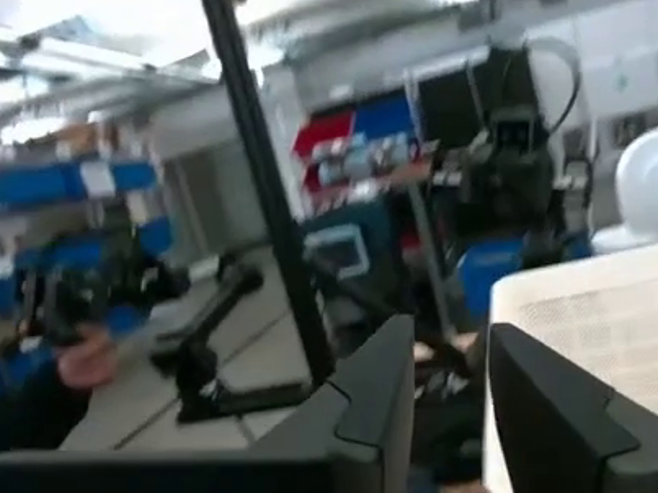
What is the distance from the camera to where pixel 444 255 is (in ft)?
9.32

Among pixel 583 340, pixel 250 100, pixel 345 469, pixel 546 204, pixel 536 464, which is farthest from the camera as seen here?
pixel 250 100

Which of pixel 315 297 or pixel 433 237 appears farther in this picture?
pixel 433 237

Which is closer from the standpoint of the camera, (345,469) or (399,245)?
(345,469)

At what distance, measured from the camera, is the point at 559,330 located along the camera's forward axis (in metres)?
0.41

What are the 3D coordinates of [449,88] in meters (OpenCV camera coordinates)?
(0.829, -1.074, 3.540)

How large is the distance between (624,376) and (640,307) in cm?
5.8

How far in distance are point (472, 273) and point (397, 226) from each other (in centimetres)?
75.2

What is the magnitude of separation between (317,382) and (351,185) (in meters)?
2.25

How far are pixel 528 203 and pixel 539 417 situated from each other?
19.61 inches

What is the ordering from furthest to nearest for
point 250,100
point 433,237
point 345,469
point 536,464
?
point 433,237, point 250,100, point 536,464, point 345,469

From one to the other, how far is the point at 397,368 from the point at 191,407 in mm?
917

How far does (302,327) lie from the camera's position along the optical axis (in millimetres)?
827

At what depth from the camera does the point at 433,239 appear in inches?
109.57

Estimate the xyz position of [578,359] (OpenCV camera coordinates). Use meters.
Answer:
(0.203, 0.093, 0.406)

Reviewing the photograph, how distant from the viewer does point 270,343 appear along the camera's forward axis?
3951mm

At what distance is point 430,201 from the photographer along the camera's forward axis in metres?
2.83

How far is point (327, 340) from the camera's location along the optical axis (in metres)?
0.83

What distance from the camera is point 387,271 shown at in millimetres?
2824

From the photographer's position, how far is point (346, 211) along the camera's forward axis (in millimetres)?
2859

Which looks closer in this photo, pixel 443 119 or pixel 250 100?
pixel 250 100

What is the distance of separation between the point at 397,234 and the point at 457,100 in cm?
122.6

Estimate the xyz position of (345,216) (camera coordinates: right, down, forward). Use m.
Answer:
(0.098, -0.161, 2.864)
